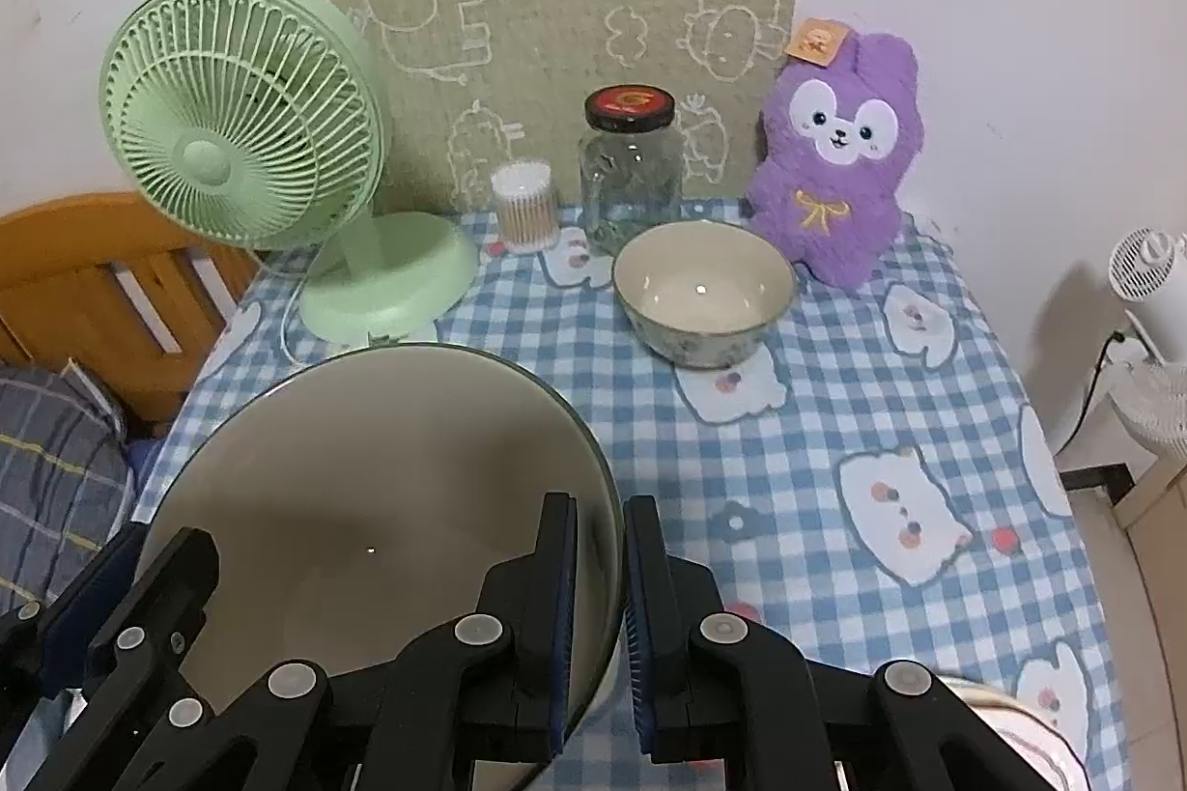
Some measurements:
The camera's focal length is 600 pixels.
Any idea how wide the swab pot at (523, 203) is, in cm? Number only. 5.4
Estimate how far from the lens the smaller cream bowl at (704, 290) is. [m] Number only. 0.445
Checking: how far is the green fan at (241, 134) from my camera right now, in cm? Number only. 28.0
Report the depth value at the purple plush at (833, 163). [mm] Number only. 426
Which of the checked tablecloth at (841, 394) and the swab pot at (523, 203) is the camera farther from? swab pot
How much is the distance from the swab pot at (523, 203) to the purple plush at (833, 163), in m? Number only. 0.259
